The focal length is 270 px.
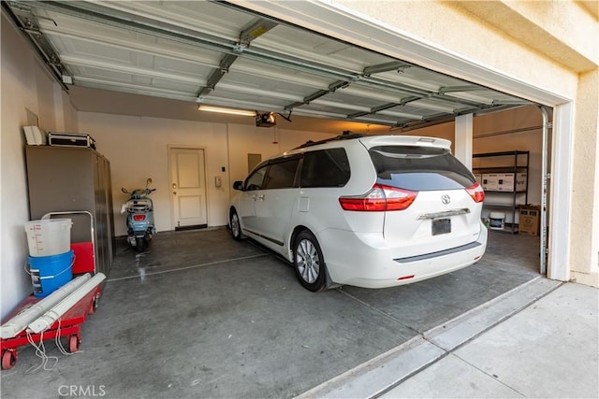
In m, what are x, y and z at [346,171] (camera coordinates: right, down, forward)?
(0.43, -0.26, 2.45)

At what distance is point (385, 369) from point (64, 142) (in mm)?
3864

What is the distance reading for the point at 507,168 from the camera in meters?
6.27

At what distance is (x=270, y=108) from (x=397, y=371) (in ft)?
12.5

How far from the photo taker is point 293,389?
1.62m

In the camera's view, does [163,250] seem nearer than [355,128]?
Yes

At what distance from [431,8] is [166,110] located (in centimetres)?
550

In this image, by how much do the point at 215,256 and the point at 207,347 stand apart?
2540 mm

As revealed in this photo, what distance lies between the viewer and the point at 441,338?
2113 millimetres

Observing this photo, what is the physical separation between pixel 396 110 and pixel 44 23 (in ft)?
15.2

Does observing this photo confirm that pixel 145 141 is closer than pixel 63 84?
No

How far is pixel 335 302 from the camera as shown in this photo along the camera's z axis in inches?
107

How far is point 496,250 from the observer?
4531 millimetres

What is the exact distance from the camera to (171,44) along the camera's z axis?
2393 mm

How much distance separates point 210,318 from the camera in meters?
2.46

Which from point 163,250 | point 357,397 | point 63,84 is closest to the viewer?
point 357,397

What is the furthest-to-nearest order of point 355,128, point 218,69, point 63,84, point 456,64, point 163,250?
point 355,128
point 163,250
point 63,84
point 218,69
point 456,64

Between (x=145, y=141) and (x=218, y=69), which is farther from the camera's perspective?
(x=145, y=141)

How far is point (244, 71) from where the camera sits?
2904 mm

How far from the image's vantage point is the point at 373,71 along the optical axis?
9.44ft

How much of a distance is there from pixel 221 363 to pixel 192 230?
558 cm

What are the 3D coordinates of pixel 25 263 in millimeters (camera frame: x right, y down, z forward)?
(-2595, 603, 2535)

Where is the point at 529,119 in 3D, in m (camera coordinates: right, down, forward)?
(5.22, -1.83, 6.08)
